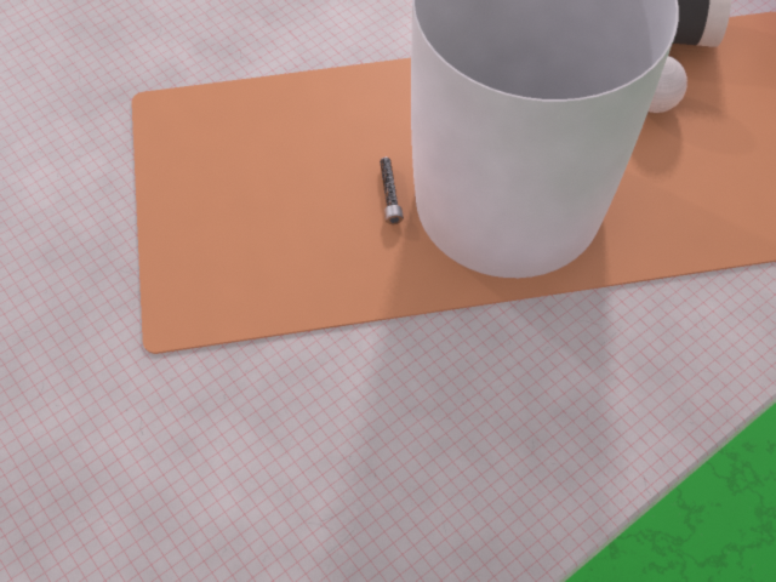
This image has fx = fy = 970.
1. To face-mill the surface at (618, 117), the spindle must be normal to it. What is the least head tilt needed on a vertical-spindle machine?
90 deg
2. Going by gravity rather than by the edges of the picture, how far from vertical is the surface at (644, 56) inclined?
1 deg
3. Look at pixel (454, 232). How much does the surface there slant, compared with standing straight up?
3 deg
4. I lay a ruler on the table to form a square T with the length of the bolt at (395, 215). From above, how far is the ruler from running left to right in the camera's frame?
7 deg
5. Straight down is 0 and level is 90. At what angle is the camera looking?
30 deg
